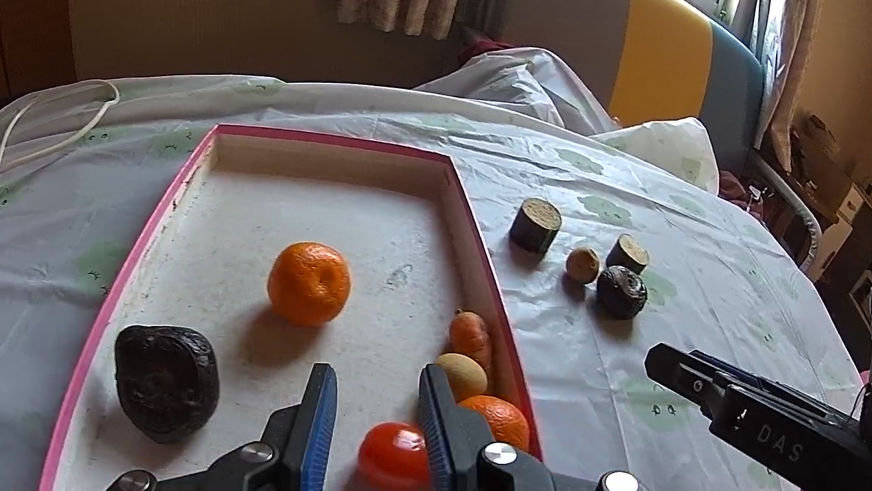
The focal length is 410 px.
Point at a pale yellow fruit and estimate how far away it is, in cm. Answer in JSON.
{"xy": [463, 372], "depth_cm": 17.2}
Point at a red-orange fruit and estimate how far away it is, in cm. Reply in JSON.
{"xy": [391, 454], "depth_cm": 14.0}
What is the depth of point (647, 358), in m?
0.17
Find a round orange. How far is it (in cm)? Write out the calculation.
Position in the image: (308, 282)
Opposite edges: (295, 325), (322, 243)
Apparent span = √((322 - 295)² + (325 - 243)²) = 86 px
True span ≈ 4.1 cm
Depth = focal length × true span / apparent span = 410 × 4.1 / 86 = 19.5 cm
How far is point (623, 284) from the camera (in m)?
0.25
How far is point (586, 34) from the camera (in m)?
0.86
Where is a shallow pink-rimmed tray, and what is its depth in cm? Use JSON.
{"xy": [397, 246], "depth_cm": 26.1}
